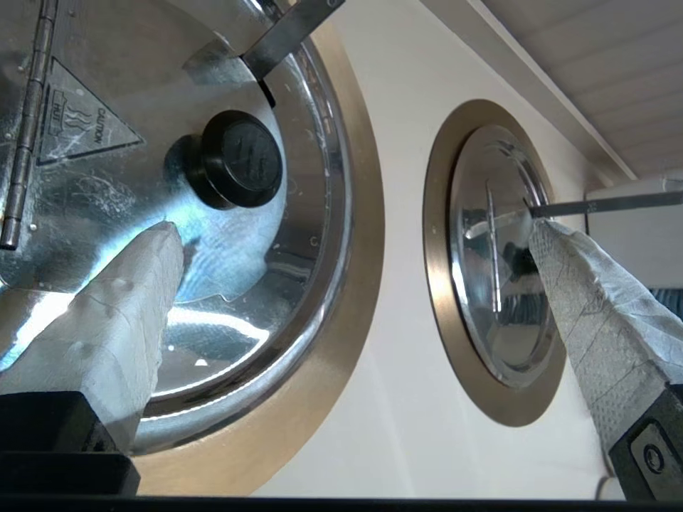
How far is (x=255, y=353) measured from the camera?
21.4 cm

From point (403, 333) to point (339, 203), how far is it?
0.328 feet

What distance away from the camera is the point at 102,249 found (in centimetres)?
17.0

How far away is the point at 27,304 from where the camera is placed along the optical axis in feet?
0.484

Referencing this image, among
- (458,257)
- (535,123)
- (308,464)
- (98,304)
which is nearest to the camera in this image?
(98,304)

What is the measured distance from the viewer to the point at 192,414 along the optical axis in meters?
0.183

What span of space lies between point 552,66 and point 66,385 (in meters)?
0.550

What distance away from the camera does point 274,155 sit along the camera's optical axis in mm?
222

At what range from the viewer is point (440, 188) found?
370 mm

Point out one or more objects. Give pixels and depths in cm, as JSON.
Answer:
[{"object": "lid", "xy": [97, 85], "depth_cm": 17.8}]

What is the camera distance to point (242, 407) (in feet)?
0.659

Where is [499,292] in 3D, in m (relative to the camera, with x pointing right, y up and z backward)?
(0.134, -0.031, -0.400)

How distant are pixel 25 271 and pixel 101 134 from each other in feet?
0.199

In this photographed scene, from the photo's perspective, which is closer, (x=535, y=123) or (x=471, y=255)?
(x=471, y=255)

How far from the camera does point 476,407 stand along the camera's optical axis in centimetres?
35.9

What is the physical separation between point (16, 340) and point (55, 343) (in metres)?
0.078

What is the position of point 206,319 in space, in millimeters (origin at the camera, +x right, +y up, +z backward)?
(-59, -28, -199)

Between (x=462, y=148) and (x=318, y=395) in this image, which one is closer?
(x=318, y=395)
